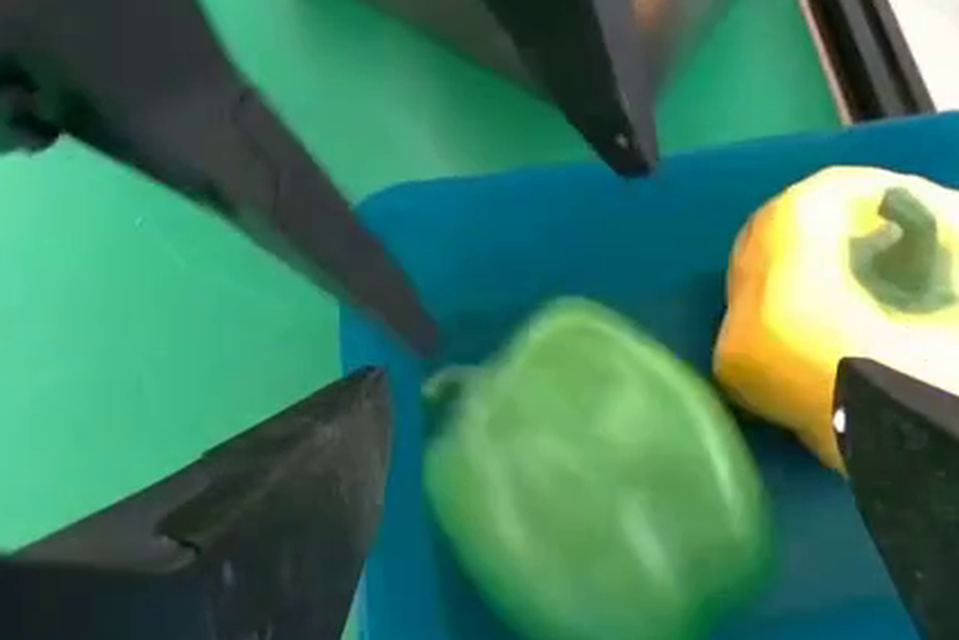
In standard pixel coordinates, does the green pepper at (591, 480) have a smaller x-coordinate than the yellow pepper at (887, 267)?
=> yes
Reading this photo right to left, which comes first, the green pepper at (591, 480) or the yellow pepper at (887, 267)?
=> the yellow pepper
